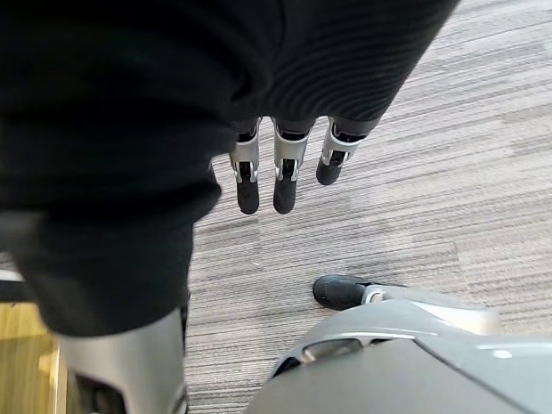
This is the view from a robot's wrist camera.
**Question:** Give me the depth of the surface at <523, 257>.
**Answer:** 46.2 centimetres

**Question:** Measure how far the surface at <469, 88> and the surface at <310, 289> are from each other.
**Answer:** 52.3 centimetres

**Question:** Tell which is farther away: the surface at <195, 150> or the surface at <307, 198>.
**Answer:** the surface at <307, 198>

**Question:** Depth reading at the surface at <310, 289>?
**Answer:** 53.9 centimetres

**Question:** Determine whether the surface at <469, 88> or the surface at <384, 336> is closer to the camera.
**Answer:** the surface at <384, 336>

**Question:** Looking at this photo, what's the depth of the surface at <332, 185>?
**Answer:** 58.4 centimetres

